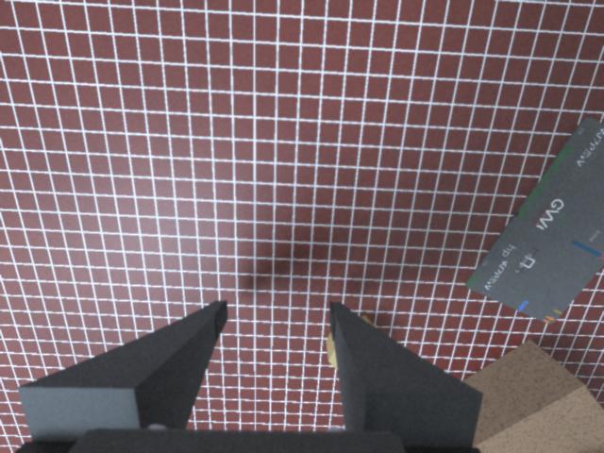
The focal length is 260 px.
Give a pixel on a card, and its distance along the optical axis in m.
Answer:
[551, 233], 0.118 m

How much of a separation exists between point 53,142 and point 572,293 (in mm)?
250

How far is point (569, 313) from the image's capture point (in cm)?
13.1

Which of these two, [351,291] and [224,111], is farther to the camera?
[351,291]

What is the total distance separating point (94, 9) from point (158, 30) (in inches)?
0.92

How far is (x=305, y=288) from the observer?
0.127m

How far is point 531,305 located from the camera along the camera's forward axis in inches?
5.08

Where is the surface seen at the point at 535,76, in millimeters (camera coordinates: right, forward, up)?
(92, 101, 59)

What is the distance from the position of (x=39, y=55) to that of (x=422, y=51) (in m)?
0.148

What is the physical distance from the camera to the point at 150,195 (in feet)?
0.375

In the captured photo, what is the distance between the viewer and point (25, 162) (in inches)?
4.35

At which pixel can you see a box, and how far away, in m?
(535, 406), 0.114 m

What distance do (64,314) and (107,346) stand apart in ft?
0.087

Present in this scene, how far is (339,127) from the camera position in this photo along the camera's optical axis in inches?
4.19

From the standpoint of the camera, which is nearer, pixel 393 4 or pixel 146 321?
pixel 393 4

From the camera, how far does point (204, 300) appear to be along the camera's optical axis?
5.09 inches

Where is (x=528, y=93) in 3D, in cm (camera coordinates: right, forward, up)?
(9.1, 10.3, 5.3)

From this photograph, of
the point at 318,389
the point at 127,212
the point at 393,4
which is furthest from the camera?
the point at 318,389

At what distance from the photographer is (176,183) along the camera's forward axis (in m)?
0.113
